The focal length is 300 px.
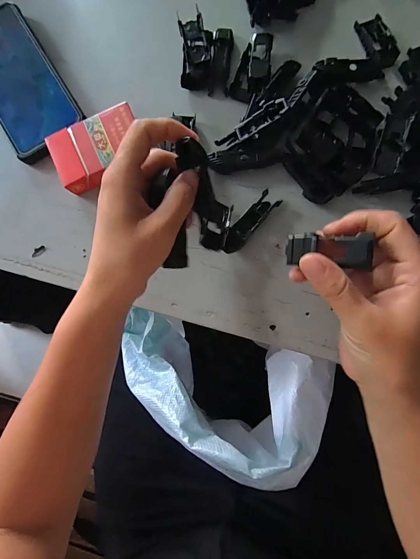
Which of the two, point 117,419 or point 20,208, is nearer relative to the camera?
point 20,208

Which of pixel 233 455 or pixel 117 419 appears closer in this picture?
pixel 233 455

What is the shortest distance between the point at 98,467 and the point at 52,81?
0.500 m

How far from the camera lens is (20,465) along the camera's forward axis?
0.202 metres

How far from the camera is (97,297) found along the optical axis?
0.192 meters

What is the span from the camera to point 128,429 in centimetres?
45.1

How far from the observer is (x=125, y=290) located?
0.201m

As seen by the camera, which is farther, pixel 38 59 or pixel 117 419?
pixel 117 419

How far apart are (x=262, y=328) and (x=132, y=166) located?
0.178m

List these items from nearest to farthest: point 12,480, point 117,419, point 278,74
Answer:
point 12,480 < point 278,74 < point 117,419

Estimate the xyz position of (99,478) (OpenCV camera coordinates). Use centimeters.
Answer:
(-16.1, 29.0, 43.2)

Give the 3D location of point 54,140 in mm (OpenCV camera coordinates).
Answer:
(-149, -134, 284)

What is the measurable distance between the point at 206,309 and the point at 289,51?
0.282 m

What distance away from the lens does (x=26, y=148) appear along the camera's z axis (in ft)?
0.993

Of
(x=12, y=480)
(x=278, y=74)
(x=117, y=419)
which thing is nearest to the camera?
(x=12, y=480)

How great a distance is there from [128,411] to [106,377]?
261 mm

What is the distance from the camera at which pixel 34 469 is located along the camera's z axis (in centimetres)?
20.5

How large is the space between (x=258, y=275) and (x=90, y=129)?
21.3cm

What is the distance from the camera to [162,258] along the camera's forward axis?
20.6 centimetres

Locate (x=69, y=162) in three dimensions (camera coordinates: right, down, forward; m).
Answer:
(-0.134, -0.112, 0.284)

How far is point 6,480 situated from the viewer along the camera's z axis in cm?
20.1

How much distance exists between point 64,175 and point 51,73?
0.381ft

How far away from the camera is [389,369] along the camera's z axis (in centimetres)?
17.6
